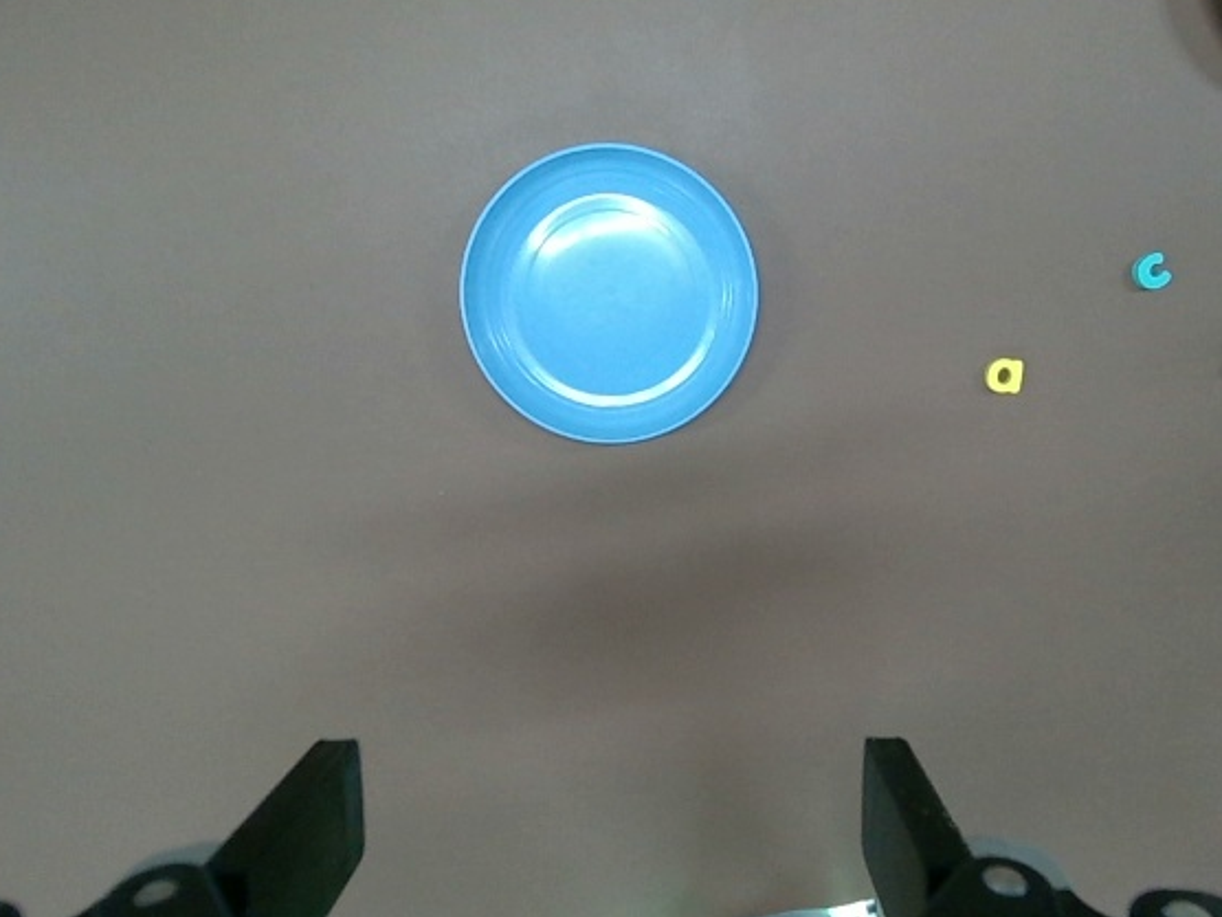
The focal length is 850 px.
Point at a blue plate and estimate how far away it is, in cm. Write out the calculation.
Pixel: (609, 282)
Edge pixels: (609, 144), (609, 443)
Apparent size = 443 - 144 = 299 px
True size ≈ 19.9 cm
Depth = focal length × true size / apparent size = 850 × 19.9 / 299 = 56.6 cm
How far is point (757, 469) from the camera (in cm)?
61.7
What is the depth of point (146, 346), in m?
0.58
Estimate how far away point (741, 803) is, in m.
0.67
